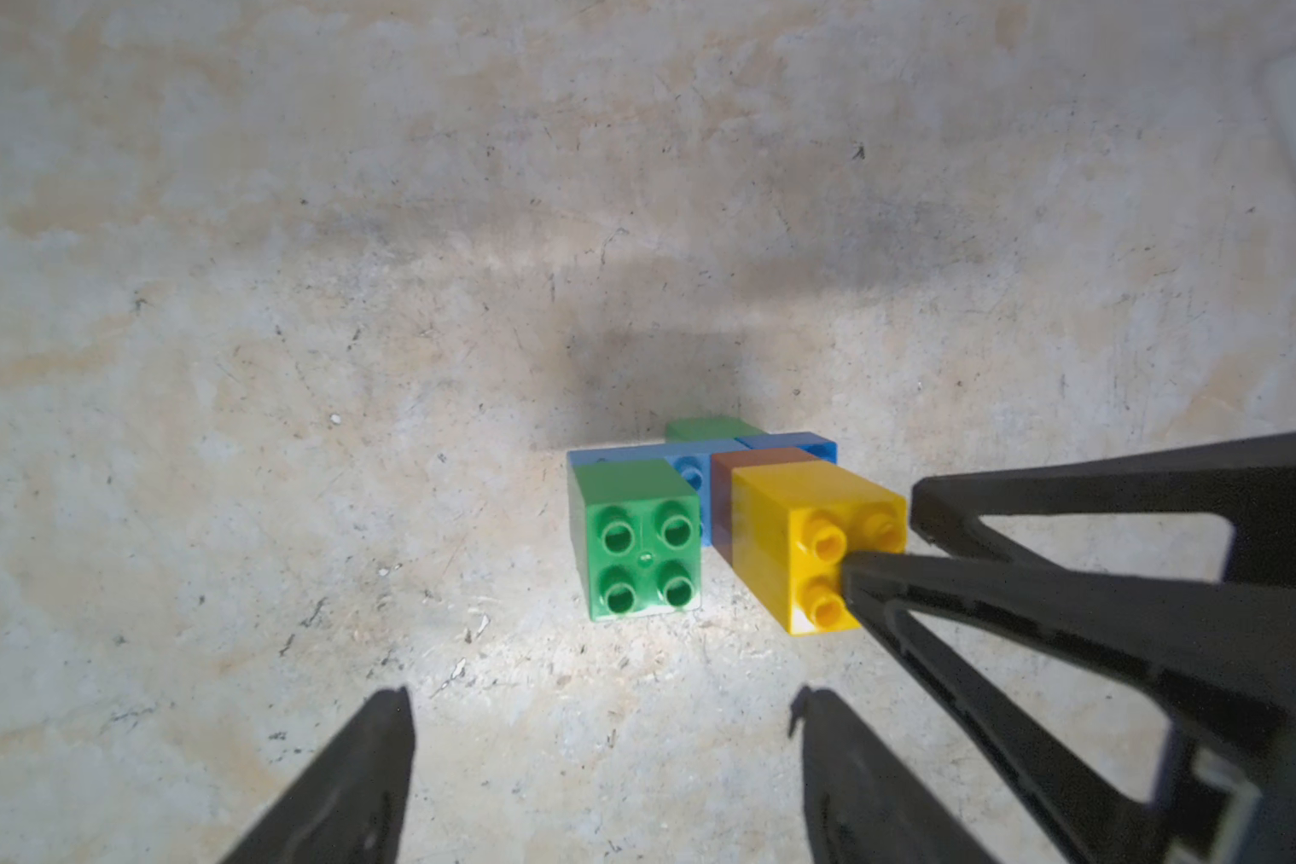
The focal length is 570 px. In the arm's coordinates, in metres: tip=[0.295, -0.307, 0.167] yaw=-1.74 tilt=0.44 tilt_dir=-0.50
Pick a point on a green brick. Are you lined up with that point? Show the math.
Green brick: pixel (641, 540)
Going straight down, the gripper lands at: (533, 485)
Offset right in the picture ~ 0.023 m
Offset up in the picture ~ 0.007 m (measured parallel to the ground, though from here the point appears below the landing spot)
Picture right, in the arm's axes = (cos(yaw), sin(yaw)) = (cos(-1.74), sin(-1.74)) = (-0.168, -0.986)
Picture up, in the arm's axes = (-sin(yaw), cos(yaw)) = (0.986, -0.168)
Move = offset right * picture right + offset up * picture up = 0.023 * (-0.168, -0.986) + 0.007 * (0.986, -0.168) = (0.003, -0.024) m
Goal = tip + move = (0.295, -0.307) + (0.003, -0.024) = (0.298, -0.331) m
Distance to move = sqrt(0.003**2 + (-0.024)**2) = 0.024 m
Lined up (within 0.02 m)? 0.024 >= 0.02, so no
